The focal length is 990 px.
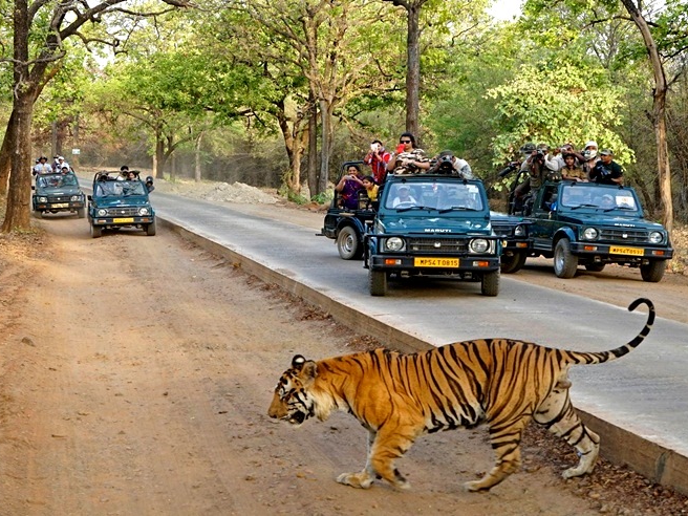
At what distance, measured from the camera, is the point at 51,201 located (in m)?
34.5

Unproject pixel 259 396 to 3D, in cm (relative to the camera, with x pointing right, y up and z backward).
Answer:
(-78, -128, -912)

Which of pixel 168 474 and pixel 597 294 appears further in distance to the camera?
pixel 597 294

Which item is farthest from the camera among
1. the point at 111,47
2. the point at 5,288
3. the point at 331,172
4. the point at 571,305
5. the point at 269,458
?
the point at 331,172

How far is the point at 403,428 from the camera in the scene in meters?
5.83

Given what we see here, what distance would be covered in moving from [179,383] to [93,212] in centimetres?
1891

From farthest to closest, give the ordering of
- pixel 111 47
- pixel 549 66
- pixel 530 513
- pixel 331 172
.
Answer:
pixel 331 172
pixel 549 66
pixel 111 47
pixel 530 513

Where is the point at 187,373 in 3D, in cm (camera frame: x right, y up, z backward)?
(-161, -119, -1015)

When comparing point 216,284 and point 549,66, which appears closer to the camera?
point 216,284

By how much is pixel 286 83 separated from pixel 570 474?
136 ft

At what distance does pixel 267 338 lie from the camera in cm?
1220

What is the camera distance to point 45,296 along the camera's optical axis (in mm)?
15690

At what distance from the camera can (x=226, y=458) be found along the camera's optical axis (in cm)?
712

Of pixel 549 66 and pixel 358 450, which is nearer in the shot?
pixel 358 450

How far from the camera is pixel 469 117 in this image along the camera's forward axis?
3919cm

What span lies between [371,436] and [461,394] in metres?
0.62

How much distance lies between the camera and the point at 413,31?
97.1ft

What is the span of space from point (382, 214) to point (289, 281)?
1.96 m

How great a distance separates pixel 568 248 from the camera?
1679cm

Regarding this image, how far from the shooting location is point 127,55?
2702 centimetres

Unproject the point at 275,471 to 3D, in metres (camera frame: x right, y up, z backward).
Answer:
(-0.47, -1.47, -6.78)

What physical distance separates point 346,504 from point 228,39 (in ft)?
127

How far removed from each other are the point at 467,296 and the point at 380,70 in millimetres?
30844
